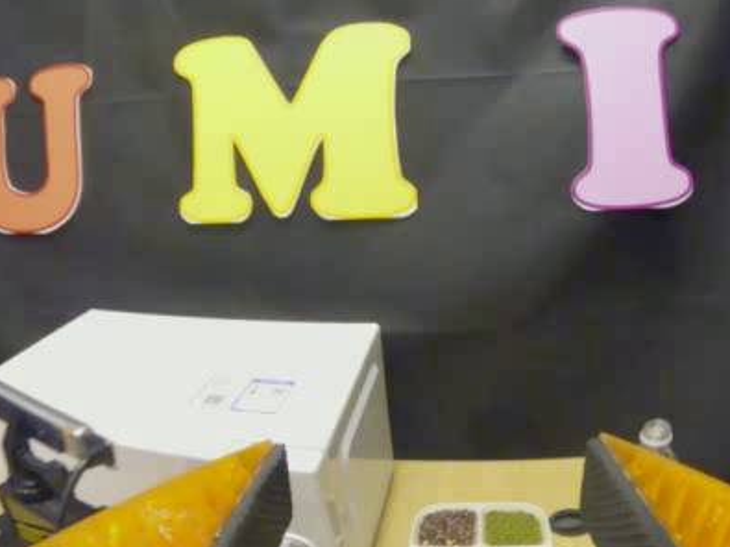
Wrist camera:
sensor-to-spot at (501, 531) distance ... 60.0 centimetres
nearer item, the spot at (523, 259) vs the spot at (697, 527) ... the spot at (697, 527)
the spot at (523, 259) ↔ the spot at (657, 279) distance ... 19.2 centimetres
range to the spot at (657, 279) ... 74.1 centimetres
